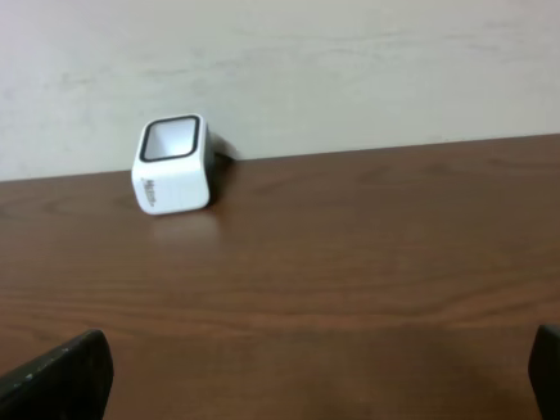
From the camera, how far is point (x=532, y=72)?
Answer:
0.515 m
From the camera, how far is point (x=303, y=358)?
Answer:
0.300 m
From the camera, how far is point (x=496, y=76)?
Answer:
0.522 m
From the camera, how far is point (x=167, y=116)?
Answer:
0.611 m
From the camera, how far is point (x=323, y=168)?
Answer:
0.558 m
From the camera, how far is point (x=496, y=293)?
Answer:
0.318 m
